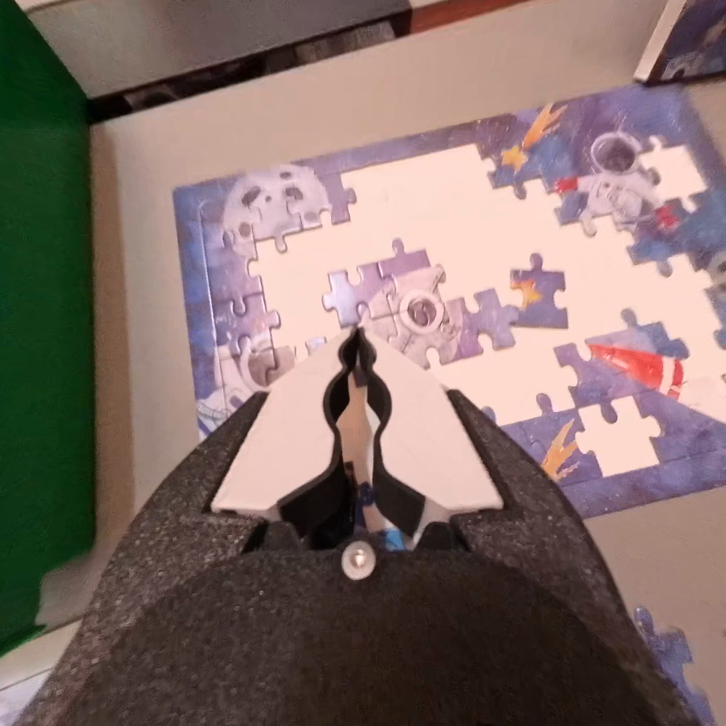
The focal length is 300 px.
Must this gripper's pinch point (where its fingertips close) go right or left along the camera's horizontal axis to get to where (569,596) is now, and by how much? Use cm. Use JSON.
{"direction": "right", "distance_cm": 3.4}

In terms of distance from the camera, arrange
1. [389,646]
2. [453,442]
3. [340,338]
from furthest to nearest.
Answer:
[340,338] > [453,442] > [389,646]

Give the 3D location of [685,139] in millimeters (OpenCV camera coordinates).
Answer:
(181, -125, 171)

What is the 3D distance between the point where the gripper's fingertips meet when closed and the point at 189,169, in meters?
0.146

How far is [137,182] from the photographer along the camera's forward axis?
0.179m

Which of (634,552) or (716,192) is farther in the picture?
(716,192)

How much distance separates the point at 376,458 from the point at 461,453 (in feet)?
0.070

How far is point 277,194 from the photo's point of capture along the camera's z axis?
0.571 feet

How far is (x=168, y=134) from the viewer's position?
0.609 ft

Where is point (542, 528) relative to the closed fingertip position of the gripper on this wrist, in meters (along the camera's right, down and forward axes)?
(0.035, 0.047, -0.092)

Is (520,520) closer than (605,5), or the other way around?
(520,520)

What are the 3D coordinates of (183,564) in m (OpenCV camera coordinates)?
(-0.032, 0.036, 0.054)

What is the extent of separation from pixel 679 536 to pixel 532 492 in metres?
0.126

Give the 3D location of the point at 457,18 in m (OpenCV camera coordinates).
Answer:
(0.062, -0.226, 0.200)

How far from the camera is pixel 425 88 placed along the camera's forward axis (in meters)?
0.185

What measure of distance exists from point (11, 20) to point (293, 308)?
0.619 feet

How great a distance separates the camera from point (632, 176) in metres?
0.167

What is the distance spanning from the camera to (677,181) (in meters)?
0.166

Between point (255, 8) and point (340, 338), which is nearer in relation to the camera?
point (340, 338)

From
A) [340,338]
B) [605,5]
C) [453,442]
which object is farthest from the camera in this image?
[605,5]

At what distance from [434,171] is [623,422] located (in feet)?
0.530

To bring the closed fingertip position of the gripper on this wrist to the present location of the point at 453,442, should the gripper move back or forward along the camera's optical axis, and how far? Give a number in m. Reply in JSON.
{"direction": "back", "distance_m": 0.074}

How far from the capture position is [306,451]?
0.076 metres

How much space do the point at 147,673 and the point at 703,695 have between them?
0.658ft

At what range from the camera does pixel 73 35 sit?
0.673 ft

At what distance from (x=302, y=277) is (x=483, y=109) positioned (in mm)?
148

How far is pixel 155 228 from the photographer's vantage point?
172 mm
